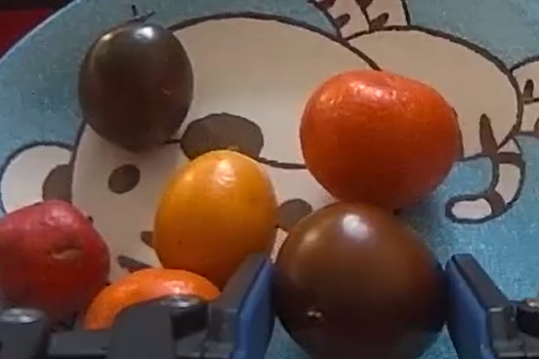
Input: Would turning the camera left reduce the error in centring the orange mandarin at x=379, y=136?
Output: no
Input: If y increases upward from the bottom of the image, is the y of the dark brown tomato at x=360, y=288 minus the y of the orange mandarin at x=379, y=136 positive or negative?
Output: negative
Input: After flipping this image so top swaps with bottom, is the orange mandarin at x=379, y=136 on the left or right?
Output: right
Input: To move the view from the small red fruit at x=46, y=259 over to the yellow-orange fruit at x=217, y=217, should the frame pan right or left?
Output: right
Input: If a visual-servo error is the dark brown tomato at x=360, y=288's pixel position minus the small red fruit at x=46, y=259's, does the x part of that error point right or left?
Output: right
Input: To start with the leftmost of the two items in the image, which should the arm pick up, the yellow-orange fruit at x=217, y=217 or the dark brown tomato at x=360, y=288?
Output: the yellow-orange fruit
